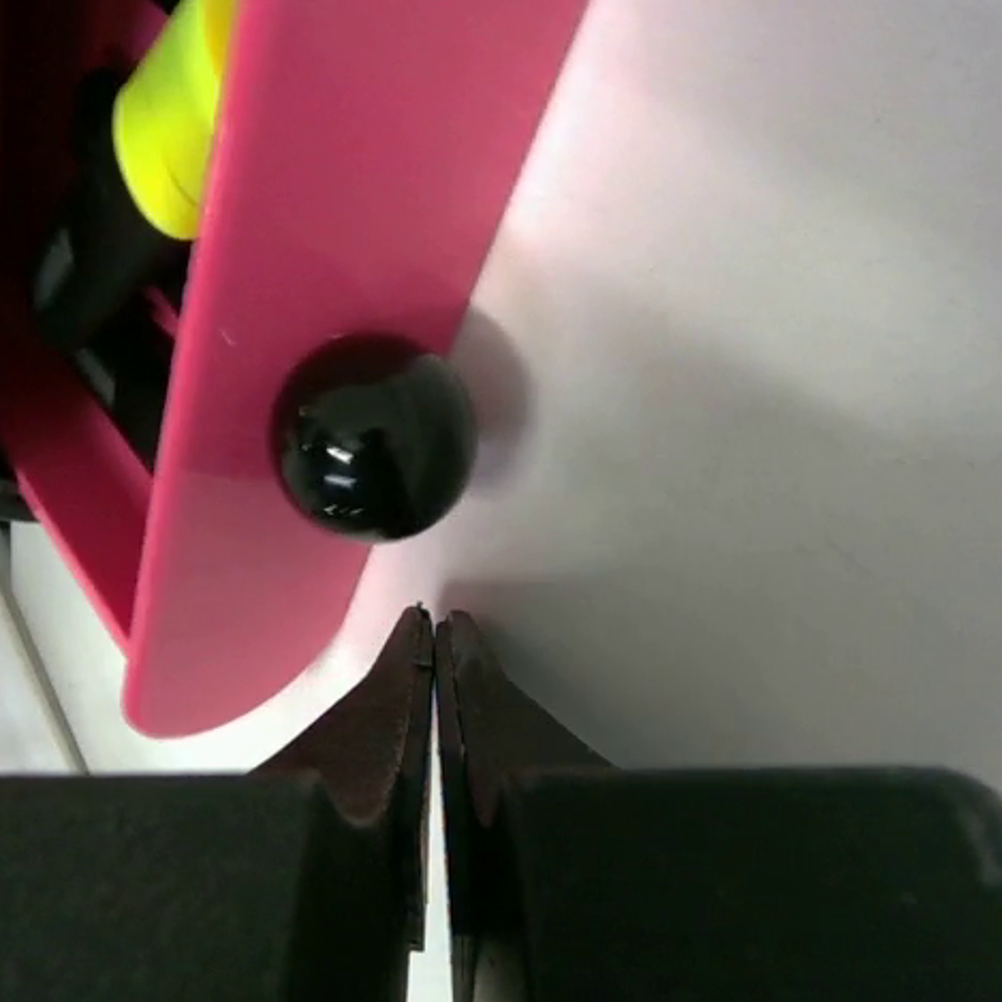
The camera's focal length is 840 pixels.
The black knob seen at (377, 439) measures 0.028 meters across.
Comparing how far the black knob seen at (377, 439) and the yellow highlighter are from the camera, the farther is the yellow highlighter.
